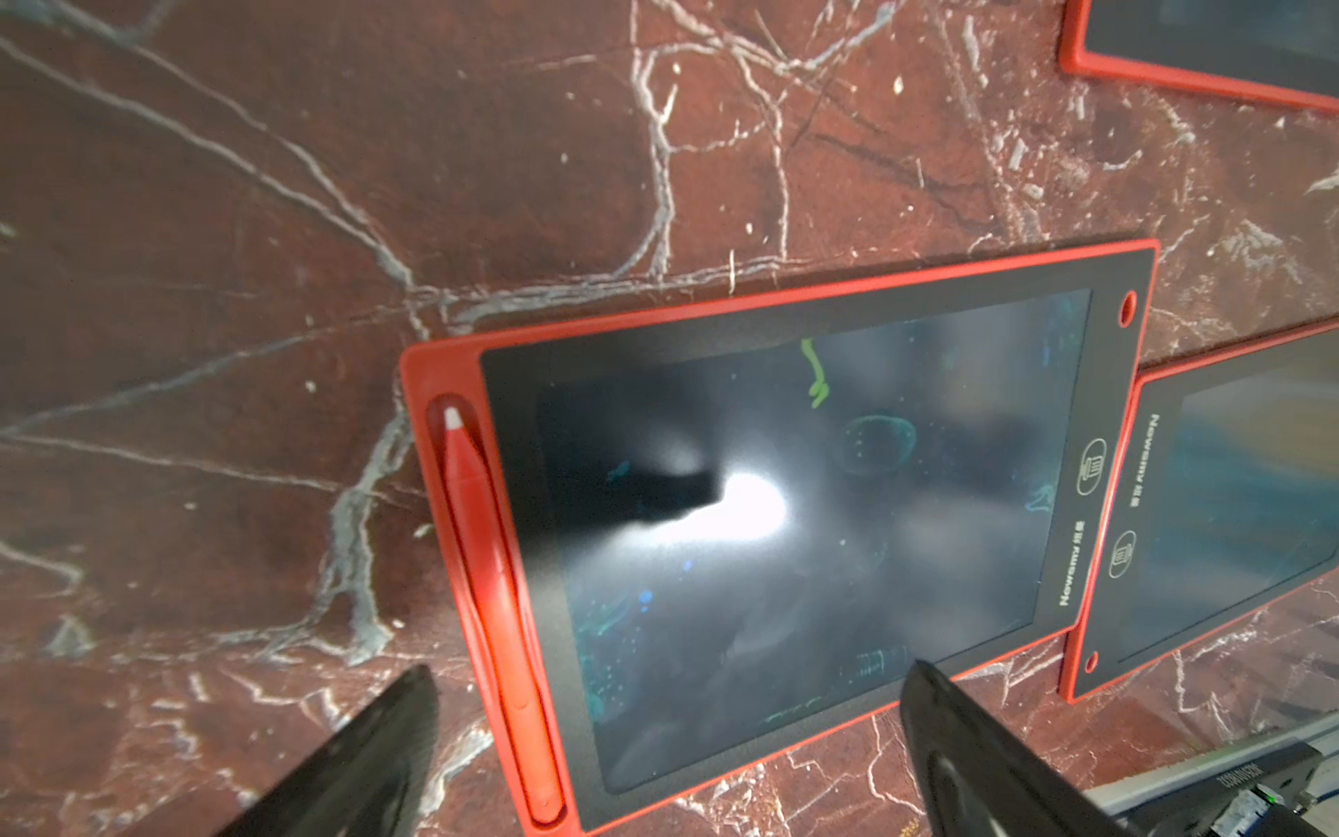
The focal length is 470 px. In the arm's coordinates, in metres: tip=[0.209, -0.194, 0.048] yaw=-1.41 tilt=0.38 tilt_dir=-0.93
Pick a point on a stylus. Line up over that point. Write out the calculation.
Stylus: at (462, 469)
Where the gripper would land: (627, 586)
Offset right in the picture ≈ -0.036 m
Offset up in the picture ≈ 0.036 m
Picture right, in the arm's axes = (cos(yaw), sin(yaw)) = (cos(-1.41), sin(-1.41)) = (0.160, -0.987)
Picture up, in the arm's axes = (-sin(yaw), cos(yaw)) = (0.987, 0.160)
Move = offset right × picture right + offset up × picture up = -0.036 × (0.160, -0.987) + 0.036 × (0.987, 0.160) = (0.030, 0.041) m
Goal = tip + move = (0.209, -0.194) + (0.030, 0.041) = (0.239, -0.153) m
Distance to move = √(0.030² + 0.041²) = 0.051 m
Lined up to begin with (within 0.02 m)? 0.051 ≥ 0.02, so no
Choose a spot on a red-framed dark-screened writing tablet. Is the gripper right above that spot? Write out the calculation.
Red-framed dark-screened writing tablet: at (797, 492)
Where the gripper would land: (627, 586)
Offset right in the picture ≈ 0.050 m
Offset up in the picture ≈ 0.018 m
Picture right, in the arm's axes = (cos(yaw), sin(yaw)) = (cos(-1.41), sin(-1.41)) = (0.160, -0.987)
Picture up, in the arm's axes = (-sin(yaw), cos(yaw)) = (0.987, 0.160)
Move = offset right × picture right + offset up × picture up = 0.050 × (0.160, -0.987) + 0.018 × (0.987, 0.160) = (0.026, -0.046) m
Goal = tip + move = (0.209, -0.194) + (0.026, -0.046) = (0.235, -0.240) m
Distance to move = √(0.026² + (-0.046)²) = 0.053 m
Lined up (within 0.02 m)? 0.053 ≥ 0.02, so no
